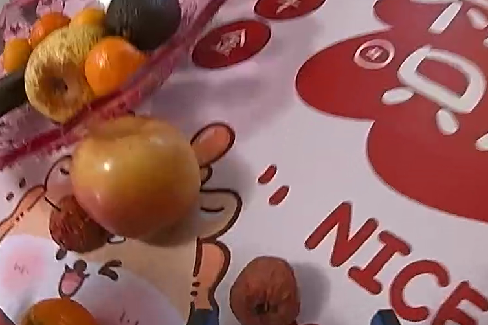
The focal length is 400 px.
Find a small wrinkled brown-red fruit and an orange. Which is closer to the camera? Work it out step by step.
Small wrinkled brown-red fruit: at (265, 294), depth ≈ 15.6 cm
Orange: at (114, 61), depth ≈ 19.2 cm
Comparison: 15.6 < 19.2
Answer: small wrinkled brown-red fruit
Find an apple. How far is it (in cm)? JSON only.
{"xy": [136, 169], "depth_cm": 16.0}
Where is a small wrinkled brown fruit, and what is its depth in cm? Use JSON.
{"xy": [71, 227], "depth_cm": 18.9}
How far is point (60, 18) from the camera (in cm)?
26.1
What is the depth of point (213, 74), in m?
0.260
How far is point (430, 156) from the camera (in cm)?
20.7
